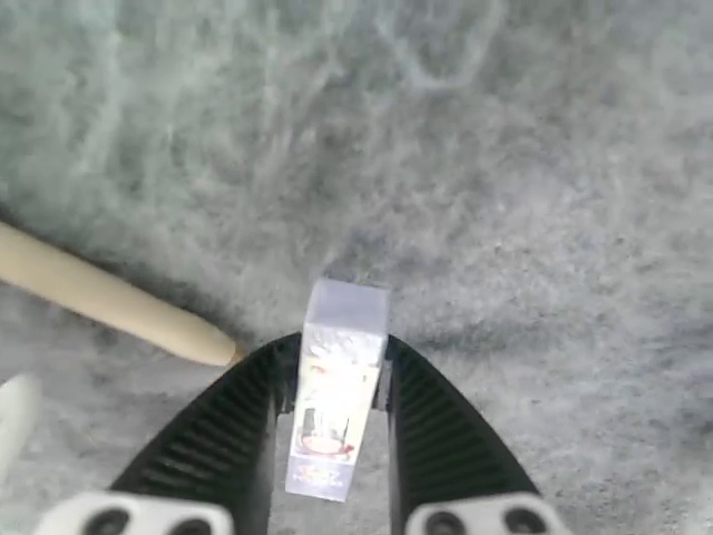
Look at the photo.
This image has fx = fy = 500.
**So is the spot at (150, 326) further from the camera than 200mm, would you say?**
No

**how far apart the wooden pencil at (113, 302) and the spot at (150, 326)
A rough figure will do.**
12mm

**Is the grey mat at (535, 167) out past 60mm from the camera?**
Yes

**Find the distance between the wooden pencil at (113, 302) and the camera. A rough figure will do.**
134mm

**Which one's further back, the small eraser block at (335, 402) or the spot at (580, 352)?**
The spot at (580, 352)

